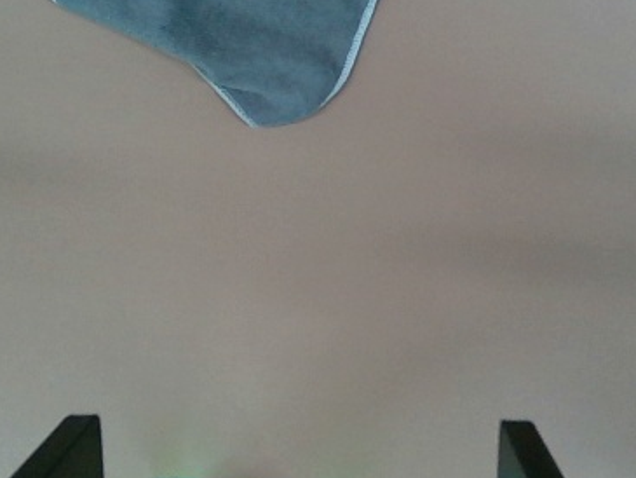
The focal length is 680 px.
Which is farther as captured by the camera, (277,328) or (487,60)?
(277,328)

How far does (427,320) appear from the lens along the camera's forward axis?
64.6cm

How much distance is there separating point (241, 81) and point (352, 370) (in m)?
0.301

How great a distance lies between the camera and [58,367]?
0.682 meters

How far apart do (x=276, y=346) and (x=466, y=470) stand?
247 mm

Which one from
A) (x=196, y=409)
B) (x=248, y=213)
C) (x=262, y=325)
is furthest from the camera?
(x=196, y=409)

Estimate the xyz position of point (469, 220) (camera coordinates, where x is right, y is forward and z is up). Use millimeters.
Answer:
(137, 603, 17)

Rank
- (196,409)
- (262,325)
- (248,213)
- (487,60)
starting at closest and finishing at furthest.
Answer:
1. (487,60)
2. (248,213)
3. (262,325)
4. (196,409)

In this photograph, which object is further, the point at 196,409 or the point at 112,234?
the point at 196,409

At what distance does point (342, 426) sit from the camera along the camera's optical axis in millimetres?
701

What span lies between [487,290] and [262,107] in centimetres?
26.8

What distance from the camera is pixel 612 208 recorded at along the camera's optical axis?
23.35 inches

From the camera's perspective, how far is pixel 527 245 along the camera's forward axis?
61.0 cm

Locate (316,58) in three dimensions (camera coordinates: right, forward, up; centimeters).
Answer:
(-0.1, 54.6, 14.8)

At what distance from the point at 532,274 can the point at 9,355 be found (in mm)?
508

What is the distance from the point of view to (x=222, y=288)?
63.9cm

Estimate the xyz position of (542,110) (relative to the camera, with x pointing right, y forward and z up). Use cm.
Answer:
(19.2, 55.9, 10.9)

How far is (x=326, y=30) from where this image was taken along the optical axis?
53.7cm

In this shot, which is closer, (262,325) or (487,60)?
(487,60)

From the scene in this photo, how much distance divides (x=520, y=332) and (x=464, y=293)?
7.1 cm

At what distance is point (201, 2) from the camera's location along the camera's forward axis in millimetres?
530

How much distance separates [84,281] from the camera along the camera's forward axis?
0.641 metres

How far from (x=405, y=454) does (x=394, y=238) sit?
247mm
